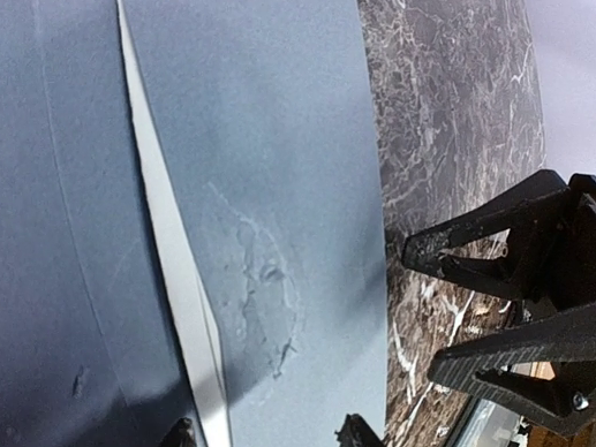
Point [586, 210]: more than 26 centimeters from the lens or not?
Nope.
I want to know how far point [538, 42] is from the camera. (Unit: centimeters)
About 47.6 centimeters.
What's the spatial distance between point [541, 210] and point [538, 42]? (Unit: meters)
About 0.497 meters.
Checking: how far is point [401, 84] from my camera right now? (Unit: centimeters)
About 16.4 centimeters.
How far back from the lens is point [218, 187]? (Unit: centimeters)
About 9.4 centimeters.
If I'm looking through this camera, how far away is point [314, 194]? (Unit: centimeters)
About 12.0 centimeters.
